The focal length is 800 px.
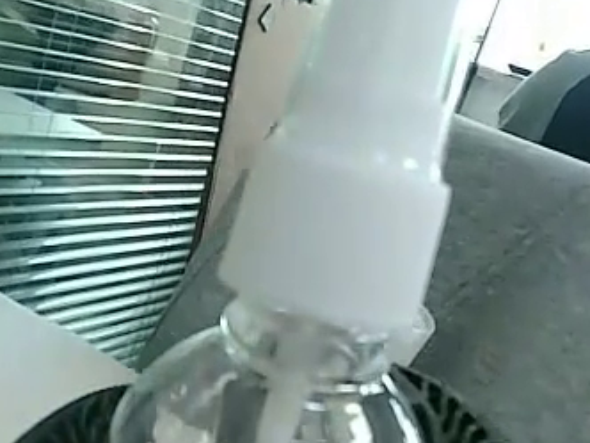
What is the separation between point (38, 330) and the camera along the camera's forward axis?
18.97 inches

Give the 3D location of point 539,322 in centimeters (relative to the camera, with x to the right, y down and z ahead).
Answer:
(11.6, 4.8, 38.0)

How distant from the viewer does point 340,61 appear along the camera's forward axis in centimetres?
9.2

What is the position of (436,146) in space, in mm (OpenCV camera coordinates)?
(17, -9, 97)

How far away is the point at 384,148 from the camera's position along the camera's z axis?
9.3 centimetres

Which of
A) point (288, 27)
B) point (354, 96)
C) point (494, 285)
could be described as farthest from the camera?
point (288, 27)

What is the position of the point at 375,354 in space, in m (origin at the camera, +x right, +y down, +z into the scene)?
(0.010, 0.017, 0.101)

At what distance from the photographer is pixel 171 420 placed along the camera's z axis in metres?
0.101

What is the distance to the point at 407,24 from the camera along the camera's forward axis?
0.090m

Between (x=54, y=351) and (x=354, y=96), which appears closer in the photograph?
(x=354, y=96)

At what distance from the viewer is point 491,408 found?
38.8 centimetres

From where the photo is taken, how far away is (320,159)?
0.304 feet

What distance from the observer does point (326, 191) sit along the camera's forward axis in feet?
0.303

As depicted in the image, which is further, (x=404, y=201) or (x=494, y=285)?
(x=494, y=285)

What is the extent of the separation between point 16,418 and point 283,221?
34.0 cm

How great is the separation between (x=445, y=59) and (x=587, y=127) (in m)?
0.559

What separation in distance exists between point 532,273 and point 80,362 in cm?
25.7

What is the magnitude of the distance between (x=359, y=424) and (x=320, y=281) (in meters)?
0.021

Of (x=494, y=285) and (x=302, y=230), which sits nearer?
(x=302, y=230)

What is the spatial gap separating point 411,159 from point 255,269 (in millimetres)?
22

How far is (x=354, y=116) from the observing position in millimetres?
92

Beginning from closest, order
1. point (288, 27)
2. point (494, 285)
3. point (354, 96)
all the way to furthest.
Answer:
1. point (354, 96)
2. point (494, 285)
3. point (288, 27)

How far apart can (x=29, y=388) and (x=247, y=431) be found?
0.354m
